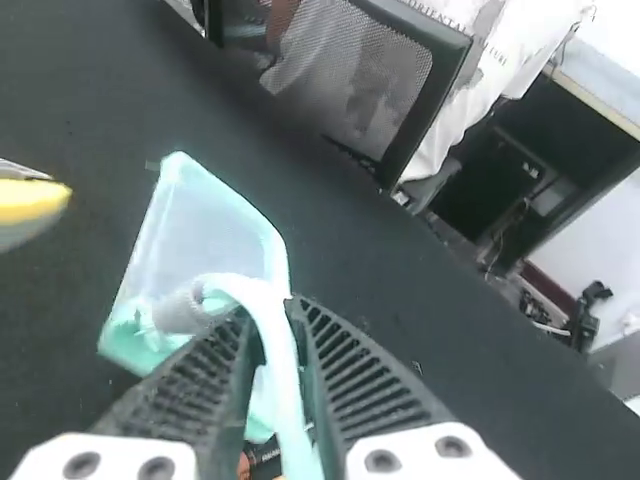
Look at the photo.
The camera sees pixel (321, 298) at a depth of 40.5 cm.
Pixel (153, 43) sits 56.7 cm from the camera.
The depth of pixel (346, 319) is 40.0 cm.
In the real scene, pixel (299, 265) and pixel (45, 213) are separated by 25.0 cm, point to point.
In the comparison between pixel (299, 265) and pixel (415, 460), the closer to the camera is pixel (415, 460).
